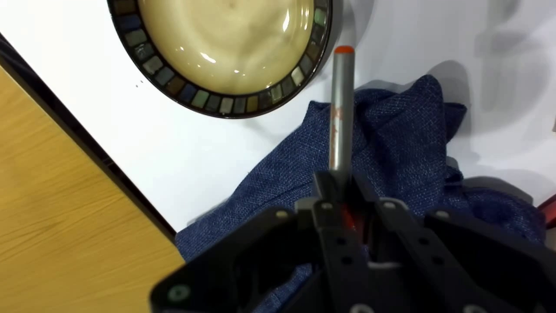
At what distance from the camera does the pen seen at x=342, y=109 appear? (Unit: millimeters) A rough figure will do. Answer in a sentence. The distance from the camera to the pen seen at x=342, y=109 is 151 millimetres.
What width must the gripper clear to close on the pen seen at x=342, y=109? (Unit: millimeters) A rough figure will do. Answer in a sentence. A grasp on the pen seen at x=342, y=109 requires a jaw opening of about 11 millimetres.
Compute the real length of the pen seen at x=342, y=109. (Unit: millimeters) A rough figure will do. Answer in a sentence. Measured along its longest side, the pen seen at x=342, y=109 is about 65 millimetres.
